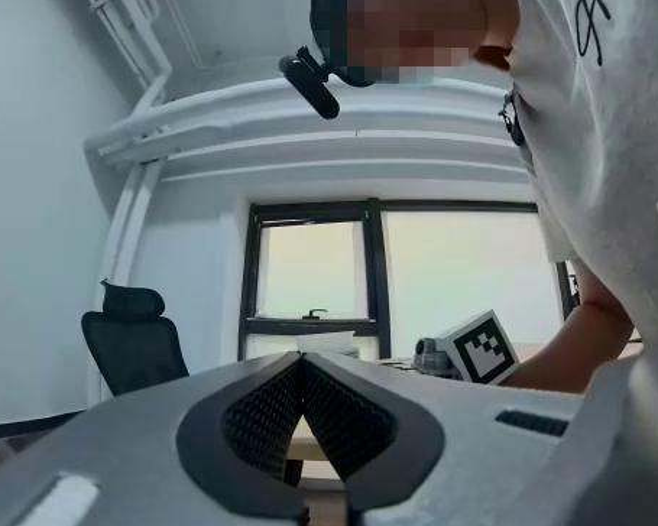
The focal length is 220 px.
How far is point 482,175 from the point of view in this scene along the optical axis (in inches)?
52.25

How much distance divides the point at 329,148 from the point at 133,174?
1.430m

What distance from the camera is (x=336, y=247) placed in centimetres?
158.1

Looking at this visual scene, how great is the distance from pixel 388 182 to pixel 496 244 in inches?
40.92

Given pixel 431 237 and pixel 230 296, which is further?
pixel 431 237

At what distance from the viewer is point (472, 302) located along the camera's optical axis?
4.776 feet

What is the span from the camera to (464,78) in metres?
1.477

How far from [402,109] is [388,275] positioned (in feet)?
3.452

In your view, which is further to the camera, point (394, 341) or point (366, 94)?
point (394, 341)

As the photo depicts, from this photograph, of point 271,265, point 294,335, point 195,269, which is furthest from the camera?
point 271,265

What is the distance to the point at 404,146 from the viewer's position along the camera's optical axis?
133.9 centimetres

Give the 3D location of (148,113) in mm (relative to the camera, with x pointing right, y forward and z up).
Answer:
(-1044, 866, 879)

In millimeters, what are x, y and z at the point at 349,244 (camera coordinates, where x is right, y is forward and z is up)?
(147, 1583, 130)

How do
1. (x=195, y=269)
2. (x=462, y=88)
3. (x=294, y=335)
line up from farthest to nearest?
(x=294, y=335) → (x=195, y=269) → (x=462, y=88)

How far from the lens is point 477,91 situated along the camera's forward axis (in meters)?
0.856

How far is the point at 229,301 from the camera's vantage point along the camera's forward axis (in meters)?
1.229

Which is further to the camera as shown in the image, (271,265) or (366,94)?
(271,265)

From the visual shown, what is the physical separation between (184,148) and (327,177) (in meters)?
0.965

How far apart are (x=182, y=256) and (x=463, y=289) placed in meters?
1.943

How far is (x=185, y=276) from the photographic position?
1.208m

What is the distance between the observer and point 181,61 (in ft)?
4.232

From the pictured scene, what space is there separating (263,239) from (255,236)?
7.6cm

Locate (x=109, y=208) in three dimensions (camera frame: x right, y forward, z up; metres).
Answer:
(-1.726, 1.211, 0.410)
